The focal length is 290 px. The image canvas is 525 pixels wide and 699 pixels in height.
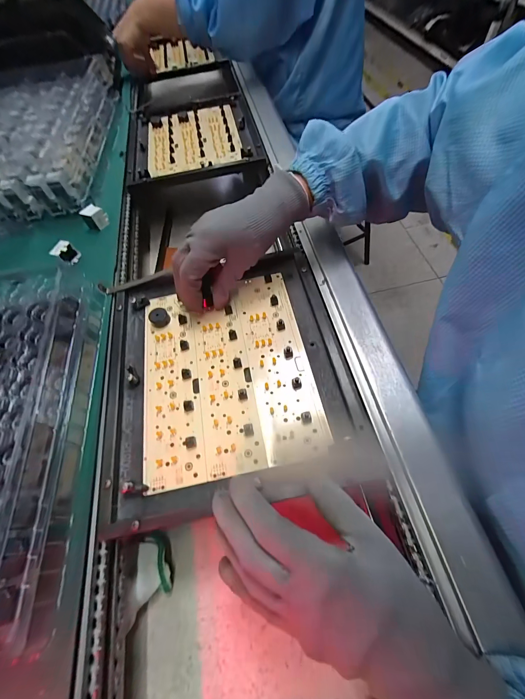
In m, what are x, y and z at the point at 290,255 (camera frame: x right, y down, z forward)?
(0.035, -0.118, 0.370)

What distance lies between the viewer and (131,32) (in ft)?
1.90

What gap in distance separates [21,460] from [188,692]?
25.5cm

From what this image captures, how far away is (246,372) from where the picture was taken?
30.1 centimetres

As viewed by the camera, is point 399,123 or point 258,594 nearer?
point 258,594

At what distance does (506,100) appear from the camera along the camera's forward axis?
21.2 centimetres

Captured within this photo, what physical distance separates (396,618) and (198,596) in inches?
8.40

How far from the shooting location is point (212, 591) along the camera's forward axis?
0.977 feet

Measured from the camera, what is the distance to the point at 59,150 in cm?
43.1

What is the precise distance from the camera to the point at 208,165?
0.47m

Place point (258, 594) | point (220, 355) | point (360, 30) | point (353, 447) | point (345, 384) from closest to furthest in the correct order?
point (258, 594), point (353, 447), point (345, 384), point (220, 355), point (360, 30)

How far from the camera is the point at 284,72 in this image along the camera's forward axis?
0.64 m

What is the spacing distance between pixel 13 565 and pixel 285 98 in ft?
2.88

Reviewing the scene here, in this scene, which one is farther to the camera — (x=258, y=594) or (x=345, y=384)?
(x=345, y=384)

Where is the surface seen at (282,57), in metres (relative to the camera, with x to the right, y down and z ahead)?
(0.042, -0.601, 0.605)

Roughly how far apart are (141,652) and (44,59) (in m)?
0.87

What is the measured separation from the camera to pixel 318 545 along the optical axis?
0.18 m

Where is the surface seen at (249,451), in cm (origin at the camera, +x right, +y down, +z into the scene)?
(-1.1, 9.1, 26.1)

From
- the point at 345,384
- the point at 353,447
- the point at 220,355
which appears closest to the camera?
the point at 353,447

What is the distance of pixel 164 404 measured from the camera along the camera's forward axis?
0.29 meters

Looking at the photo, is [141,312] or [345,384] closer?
[345,384]

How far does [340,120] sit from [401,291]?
2.090 ft

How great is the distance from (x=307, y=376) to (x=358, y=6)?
0.94 meters
